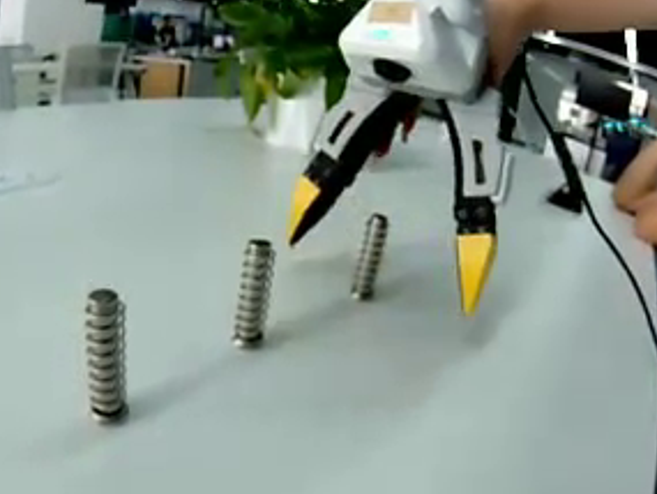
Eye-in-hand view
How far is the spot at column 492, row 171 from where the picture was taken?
27.8 cm
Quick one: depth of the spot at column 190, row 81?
414.8 cm
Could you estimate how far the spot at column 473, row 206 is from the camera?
28.0 cm
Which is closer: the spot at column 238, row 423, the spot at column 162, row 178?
The spot at column 238, row 423
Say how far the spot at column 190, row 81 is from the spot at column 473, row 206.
434.5 cm
